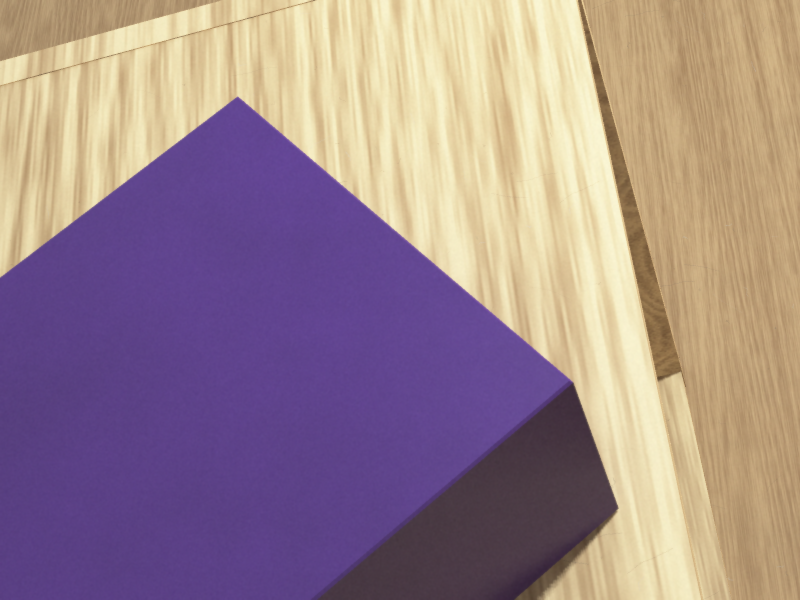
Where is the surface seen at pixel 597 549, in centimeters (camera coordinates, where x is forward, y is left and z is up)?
(52.2, -5.9, -7.5)

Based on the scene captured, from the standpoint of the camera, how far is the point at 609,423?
548 millimetres

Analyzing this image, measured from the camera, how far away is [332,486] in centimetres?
47.5

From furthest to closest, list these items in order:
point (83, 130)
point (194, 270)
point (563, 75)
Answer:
point (83, 130)
point (563, 75)
point (194, 270)

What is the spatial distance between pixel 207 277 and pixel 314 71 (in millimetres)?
172

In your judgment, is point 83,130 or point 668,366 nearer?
point 83,130

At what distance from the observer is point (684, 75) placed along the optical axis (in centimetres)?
107.6

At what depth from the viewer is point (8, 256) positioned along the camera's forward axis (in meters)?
0.668

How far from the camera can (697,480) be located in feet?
2.913

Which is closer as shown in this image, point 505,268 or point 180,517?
point 180,517

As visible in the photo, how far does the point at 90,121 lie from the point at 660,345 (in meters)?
0.348

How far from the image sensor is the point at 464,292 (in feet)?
1.649

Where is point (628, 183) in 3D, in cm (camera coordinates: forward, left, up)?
(80.9, -10.6, 5.4)

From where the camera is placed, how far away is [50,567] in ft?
1.593

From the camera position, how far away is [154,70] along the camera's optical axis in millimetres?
709

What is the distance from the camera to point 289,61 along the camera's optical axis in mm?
690

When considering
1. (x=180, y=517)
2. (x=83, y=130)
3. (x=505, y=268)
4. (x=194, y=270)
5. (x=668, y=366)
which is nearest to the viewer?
(x=180, y=517)

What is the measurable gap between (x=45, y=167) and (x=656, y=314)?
0.341 m

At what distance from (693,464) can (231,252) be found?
422 millimetres

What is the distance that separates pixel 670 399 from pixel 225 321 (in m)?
0.447

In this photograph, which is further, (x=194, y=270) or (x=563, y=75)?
(x=563, y=75)

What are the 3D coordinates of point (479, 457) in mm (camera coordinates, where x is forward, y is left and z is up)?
(468, -21, -42)

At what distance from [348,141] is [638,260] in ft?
0.805
